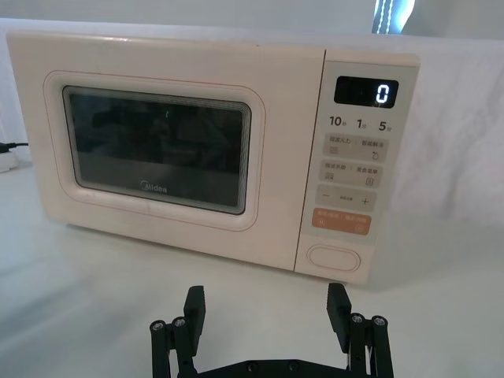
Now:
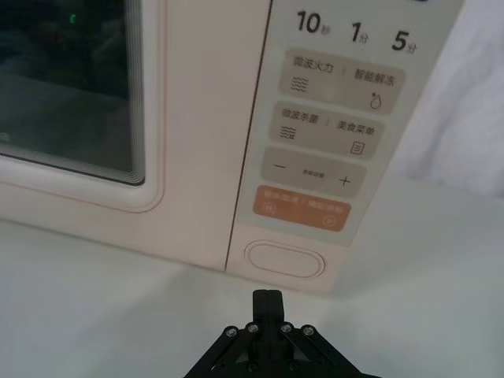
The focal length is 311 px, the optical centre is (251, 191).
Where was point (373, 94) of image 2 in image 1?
[373, 152]
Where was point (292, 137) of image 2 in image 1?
[332, 178]
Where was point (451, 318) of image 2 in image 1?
[464, 307]
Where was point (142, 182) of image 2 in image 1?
[243, 212]
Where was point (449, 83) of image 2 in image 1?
[455, 141]
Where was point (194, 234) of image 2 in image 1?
[275, 243]
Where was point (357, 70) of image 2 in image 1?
[363, 141]
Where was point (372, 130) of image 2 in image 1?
[376, 171]
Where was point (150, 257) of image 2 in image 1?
[243, 265]
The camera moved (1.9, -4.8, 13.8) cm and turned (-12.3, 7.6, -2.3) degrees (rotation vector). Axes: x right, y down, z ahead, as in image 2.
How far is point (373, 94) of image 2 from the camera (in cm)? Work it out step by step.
Match in image 1: (373, 152)
Lens distortion: small
Without the rotation = (373, 152) rotated by (12.3, -7.6, 2.3) degrees = (335, 89)
Disparity in x = 335 − 373 = -38 px
Pixels from centre = 335 − 251 = 84 px
Depth = (focal length × move right − pixels from centre × move ahead) ÷ disparity = (311 × 1.9 − 84 × 13.8) ÷ (-38) = (590.9 − 1159.2) ÷ (-38) = -568.3 ÷ (-38) = 15.0 cm
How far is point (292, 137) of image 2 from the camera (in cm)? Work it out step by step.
Match in image 1: (332, 178)
Lens distortion: small
Without the rotation = (332, 178) rotated by (12.3, -7.6, 2.3) degrees = (293, 113)
Disparity in y = 113 − 137 = -24 px
Pixels from centre = 113 − 191 = -78 px
Depth = (focal length × move down − pixels from centre × move ahead) ÷ disparity = (311 × (-4.8) − (-78) × 13.8) ÷ (-24) = (-1492.8 − (-1076.4)) ÷ (-24) = -416.4 ÷ (-24) = 17.3 cm
